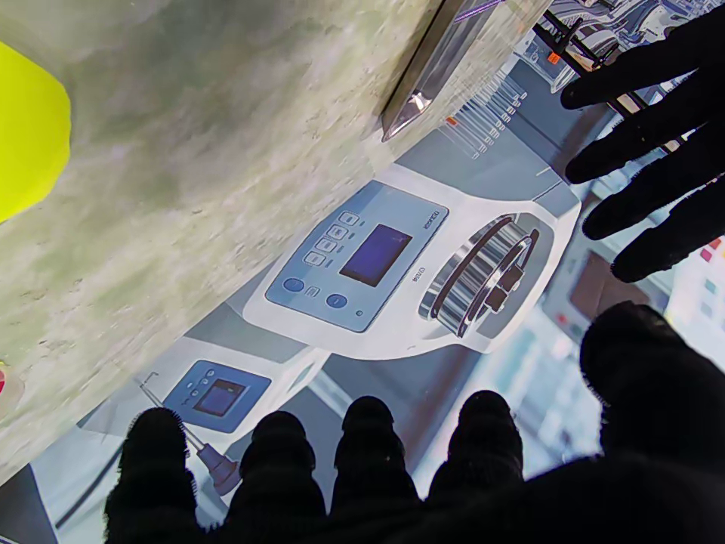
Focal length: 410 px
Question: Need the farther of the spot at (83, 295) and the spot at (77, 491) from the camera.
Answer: the spot at (77, 491)

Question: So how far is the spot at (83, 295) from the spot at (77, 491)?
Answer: 369 mm

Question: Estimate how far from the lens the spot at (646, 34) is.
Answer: 1800 mm

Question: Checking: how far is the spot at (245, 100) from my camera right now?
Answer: 234 mm

